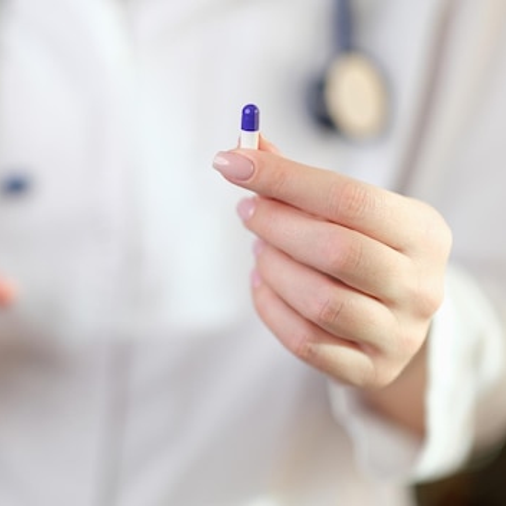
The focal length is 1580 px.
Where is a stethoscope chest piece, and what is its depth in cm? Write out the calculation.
Pixel: (355, 97)
Opposite edges: (344, 52), (365, 138)
Apparent span = √((365 − 344)² + (138 − 52)²) = 89 px
True span ≈ 4.0 cm
Distance from the camera = focal length × true span ÷ apparent span = 1580 × 4.0 ÷ 89 = 71.0 cm
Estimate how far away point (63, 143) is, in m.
0.81
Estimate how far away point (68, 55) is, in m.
0.81
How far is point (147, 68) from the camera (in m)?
0.79
